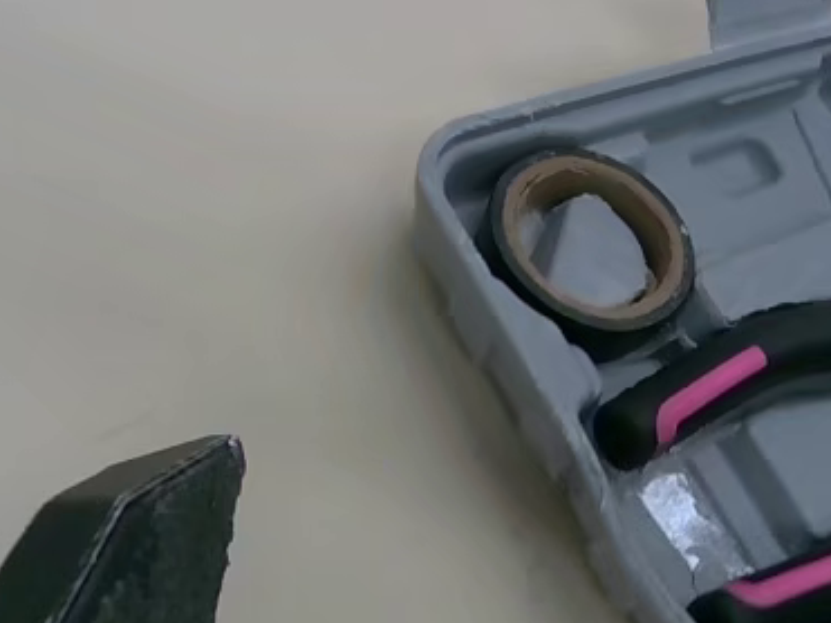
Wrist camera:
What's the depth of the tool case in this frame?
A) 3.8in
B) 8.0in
B)
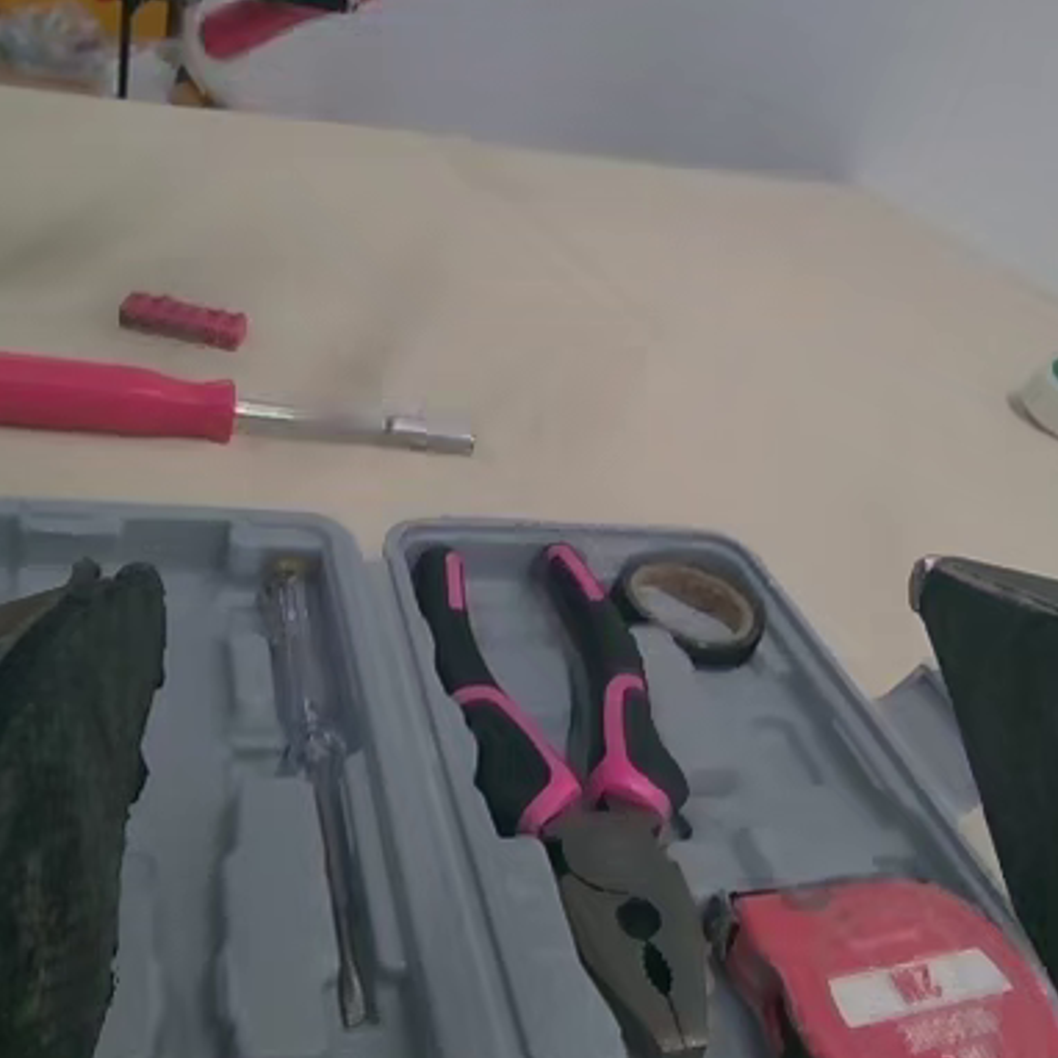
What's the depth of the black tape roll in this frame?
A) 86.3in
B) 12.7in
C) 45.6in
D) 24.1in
B)
